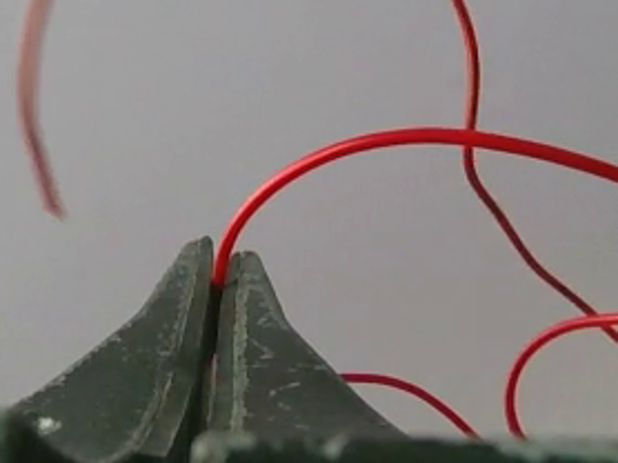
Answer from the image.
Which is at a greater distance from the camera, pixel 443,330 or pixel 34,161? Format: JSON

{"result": "pixel 443,330"}

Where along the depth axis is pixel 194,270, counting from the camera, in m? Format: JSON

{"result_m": 0.130}

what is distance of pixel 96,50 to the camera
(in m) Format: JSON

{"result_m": 0.693}

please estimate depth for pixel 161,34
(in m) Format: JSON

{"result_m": 0.708}

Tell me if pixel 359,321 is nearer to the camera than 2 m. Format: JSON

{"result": true}

